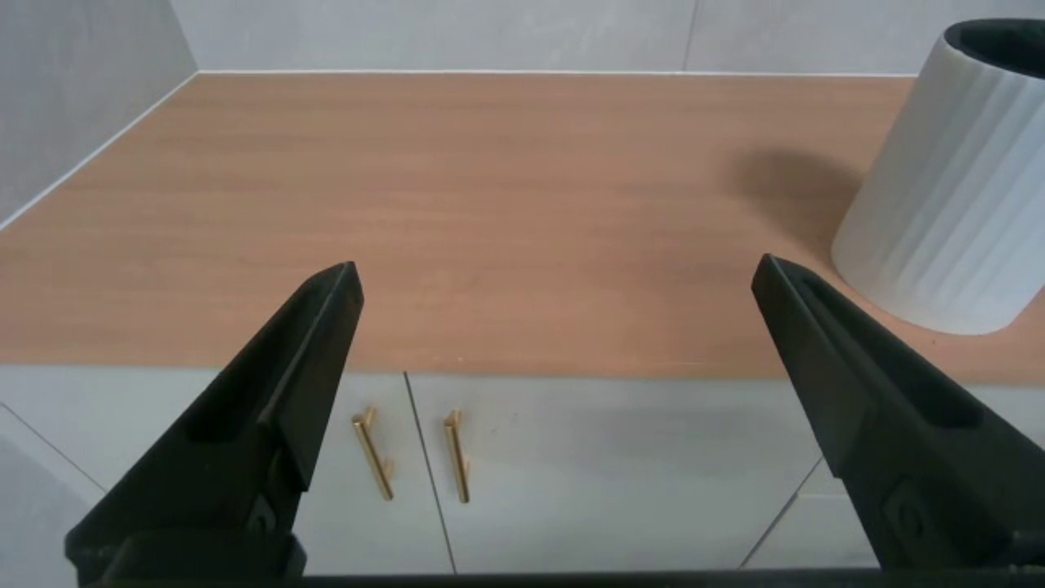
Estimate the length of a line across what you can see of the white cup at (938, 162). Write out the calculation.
Real size ≈ 20.8 cm
Opposite edges: (938, 40), (938, 330)
Apparent size = 330 - 40 = 290 px
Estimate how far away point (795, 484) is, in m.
0.54
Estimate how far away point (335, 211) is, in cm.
52.1
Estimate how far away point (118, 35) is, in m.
0.65
